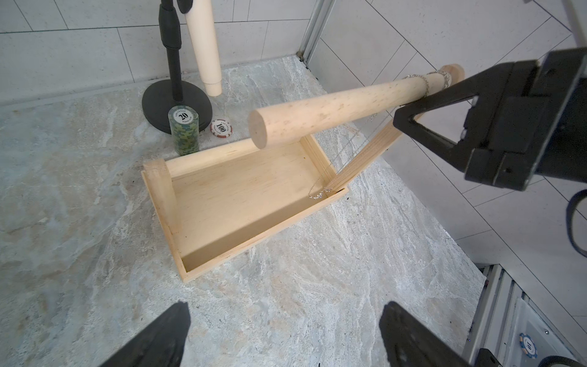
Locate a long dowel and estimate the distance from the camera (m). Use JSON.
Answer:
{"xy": [334, 107], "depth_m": 0.129}

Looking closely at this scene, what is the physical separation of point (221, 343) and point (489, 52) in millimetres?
613

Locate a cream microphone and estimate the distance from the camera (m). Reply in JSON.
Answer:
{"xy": [204, 48], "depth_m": 0.255}

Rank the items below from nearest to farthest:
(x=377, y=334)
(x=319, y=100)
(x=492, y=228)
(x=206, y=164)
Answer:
(x=319, y=100) < (x=206, y=164) < (x=377, y=334) < (x=492, y=228)

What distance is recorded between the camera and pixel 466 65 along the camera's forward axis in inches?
15.44

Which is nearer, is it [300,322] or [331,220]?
[300,322]

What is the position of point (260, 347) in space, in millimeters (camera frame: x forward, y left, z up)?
(267, 31, -188)

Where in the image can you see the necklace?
[320, 193]

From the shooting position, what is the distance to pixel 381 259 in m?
0.387

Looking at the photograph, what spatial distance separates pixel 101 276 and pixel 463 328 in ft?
1.938

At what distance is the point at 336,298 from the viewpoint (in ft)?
1.073

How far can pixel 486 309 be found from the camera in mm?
418

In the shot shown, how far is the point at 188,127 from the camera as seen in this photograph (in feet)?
0.948

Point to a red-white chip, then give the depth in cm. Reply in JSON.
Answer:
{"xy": [220, 127], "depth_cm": 37.7}

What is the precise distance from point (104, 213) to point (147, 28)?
0.960ft

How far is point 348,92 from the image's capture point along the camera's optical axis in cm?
13.7

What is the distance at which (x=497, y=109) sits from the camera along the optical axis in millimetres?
137

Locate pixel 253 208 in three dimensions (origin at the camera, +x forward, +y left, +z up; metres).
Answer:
(0.338, 0.052, -0.024)

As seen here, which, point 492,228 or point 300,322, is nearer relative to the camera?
point 300,322

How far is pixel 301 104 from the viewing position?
0.395 feet

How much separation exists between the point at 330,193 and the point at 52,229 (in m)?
0.392

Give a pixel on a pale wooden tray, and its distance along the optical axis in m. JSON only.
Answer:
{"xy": [237, 207], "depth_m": 0.330}
